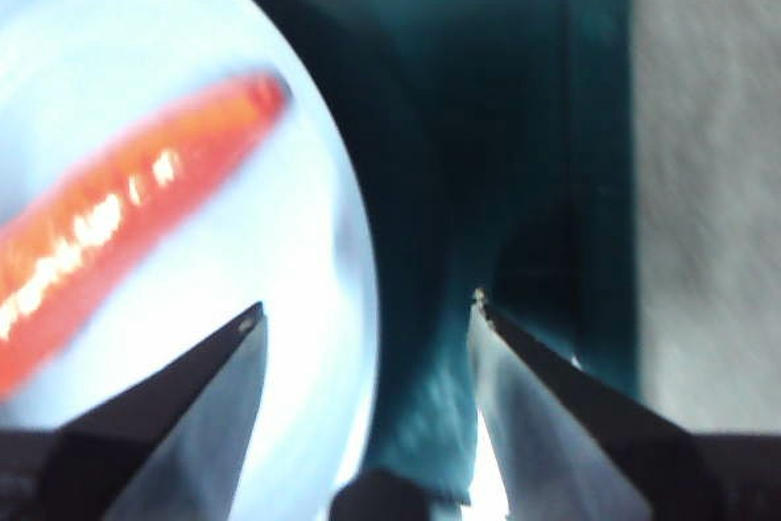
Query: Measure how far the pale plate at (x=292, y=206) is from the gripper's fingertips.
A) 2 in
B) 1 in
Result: A) 2 in
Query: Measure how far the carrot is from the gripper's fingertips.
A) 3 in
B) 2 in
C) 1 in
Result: A) 3 in
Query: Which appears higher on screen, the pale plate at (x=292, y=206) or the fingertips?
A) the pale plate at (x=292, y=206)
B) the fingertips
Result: A) the pale plate at (x=292, y=206)
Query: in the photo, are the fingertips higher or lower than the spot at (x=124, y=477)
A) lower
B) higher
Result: B) higher
